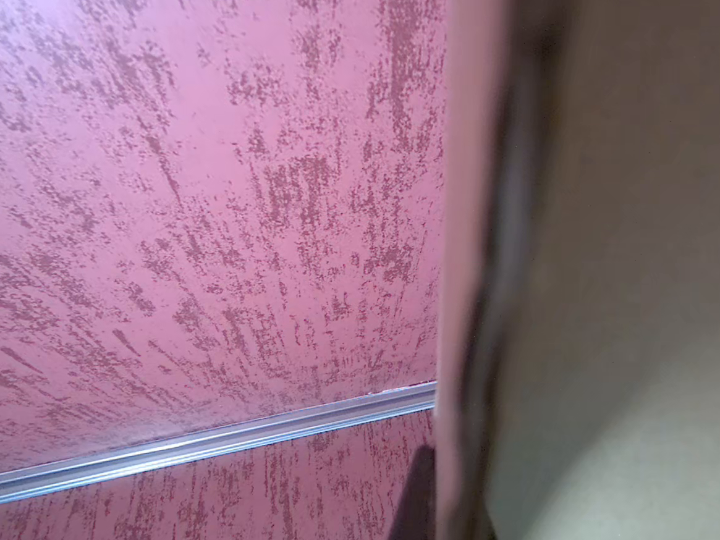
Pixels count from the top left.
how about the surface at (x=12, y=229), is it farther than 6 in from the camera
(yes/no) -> Yes
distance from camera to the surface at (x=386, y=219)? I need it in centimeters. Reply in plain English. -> Seen from the camera, the surface at (x=386, y=219) lies at a depth of 37.9 cm.
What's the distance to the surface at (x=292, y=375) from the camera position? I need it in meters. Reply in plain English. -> The distance between the lens and the surface at (x=292, y=375) is 0.650 m.
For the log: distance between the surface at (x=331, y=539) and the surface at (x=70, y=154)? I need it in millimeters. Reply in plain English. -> The real-world distance between the surface at (x=331, y=539) and the surface at (x=70, y=154) is approximately 657 mm.
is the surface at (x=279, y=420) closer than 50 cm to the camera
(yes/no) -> No
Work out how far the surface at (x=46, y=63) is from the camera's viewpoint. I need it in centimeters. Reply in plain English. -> The surface at (x=46, y=63) lies at roughly 23.4 cm from the camera.
